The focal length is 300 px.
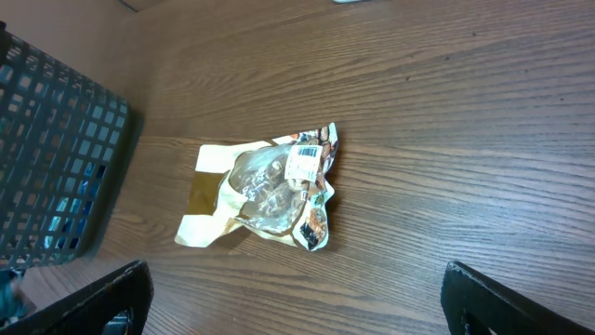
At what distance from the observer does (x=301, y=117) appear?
42.2 cm

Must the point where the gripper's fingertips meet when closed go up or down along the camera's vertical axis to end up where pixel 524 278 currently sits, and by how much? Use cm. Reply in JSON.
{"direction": "down", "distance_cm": 5.8}

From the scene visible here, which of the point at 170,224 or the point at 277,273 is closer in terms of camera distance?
the point at 277,273

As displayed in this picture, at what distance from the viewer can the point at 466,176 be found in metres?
0.290

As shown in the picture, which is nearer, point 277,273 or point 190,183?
point 277,273

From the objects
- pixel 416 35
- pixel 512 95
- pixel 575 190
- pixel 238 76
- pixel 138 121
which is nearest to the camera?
pixel 575 190

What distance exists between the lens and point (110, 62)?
2.869ft

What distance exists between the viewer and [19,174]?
1.598 feet

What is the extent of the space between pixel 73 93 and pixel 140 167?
0.572 feet

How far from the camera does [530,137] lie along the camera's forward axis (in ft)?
0.888

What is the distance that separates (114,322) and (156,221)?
500 millimetres

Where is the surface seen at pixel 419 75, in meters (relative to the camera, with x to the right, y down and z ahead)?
(0.144, -0.103, 0.345)

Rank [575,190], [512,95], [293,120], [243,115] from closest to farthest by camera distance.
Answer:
[575,190], [512,95], [293,120], [243,115]

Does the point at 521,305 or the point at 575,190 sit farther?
the point at 575,190

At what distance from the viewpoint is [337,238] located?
0.343m

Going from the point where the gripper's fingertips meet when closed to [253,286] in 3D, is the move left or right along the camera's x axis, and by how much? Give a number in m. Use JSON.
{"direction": "left", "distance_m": 0.053}

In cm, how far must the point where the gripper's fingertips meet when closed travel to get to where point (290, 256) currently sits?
28.5

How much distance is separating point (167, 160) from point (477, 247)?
510 mm

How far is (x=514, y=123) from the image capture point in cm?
28.0

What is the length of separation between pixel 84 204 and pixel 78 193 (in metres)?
0.026

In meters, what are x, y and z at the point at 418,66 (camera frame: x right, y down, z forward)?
(0.144, -0.115, 0.349)

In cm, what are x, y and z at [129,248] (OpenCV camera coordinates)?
(-30.6, 15.4, 55.6)

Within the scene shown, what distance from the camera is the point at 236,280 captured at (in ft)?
1.323

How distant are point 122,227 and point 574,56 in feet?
2.321

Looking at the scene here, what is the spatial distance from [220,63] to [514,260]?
52.6 centimetres

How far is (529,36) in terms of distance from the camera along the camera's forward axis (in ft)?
0.965

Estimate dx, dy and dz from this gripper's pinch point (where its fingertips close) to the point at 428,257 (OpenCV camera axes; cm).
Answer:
(12.8, 5.3, 19.3)
